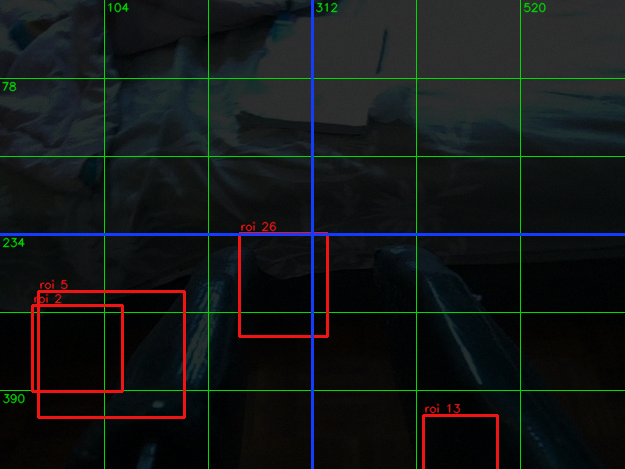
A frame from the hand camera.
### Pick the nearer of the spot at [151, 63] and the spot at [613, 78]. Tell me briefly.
The spot at [613, 78] is closer.

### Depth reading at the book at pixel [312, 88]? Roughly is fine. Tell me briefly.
About 463mm from the camera.

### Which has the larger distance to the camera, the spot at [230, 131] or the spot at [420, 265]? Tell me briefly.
The spot at [230, 131] is the farther one.

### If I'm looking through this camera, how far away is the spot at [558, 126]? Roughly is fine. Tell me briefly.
421mm or so.

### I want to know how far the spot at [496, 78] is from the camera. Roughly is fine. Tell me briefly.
Roughly 453mm from the viewpoint.

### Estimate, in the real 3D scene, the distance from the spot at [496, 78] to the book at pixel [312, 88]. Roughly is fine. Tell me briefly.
Just about 215mm.

